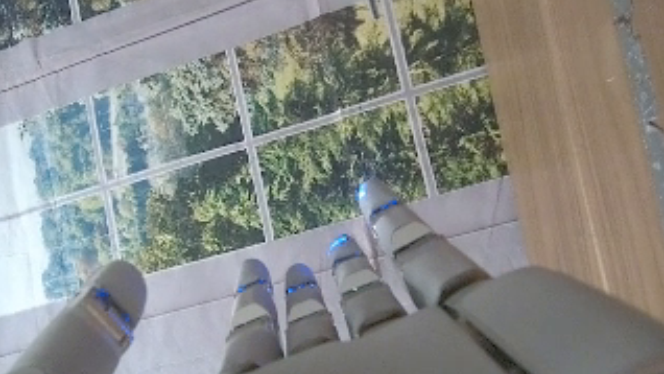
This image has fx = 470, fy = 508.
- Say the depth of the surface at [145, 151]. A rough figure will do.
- 0.60m.
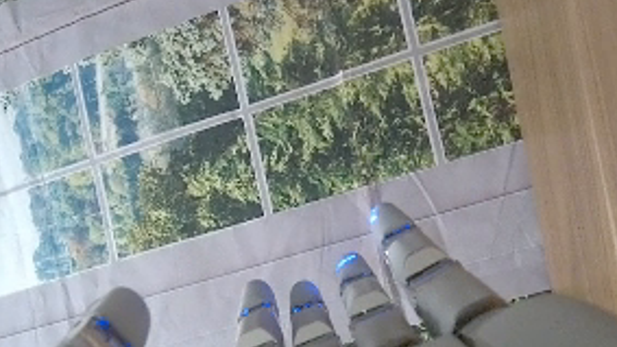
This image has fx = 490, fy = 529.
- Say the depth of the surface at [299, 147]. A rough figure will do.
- 0.58m.
